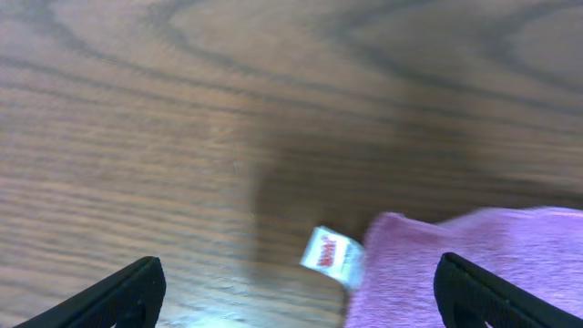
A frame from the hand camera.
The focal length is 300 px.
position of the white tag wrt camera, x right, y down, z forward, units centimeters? (2.0, 4.6, 15.2)
